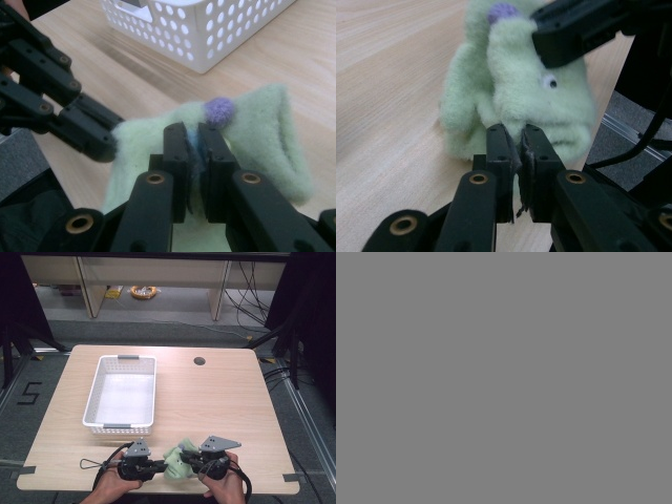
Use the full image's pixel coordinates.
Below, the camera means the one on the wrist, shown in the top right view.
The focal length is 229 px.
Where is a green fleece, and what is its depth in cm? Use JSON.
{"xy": [519, 79], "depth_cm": 11.4}
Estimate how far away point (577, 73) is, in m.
0.130
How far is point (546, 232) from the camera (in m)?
0.145
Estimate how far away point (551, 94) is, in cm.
12.3
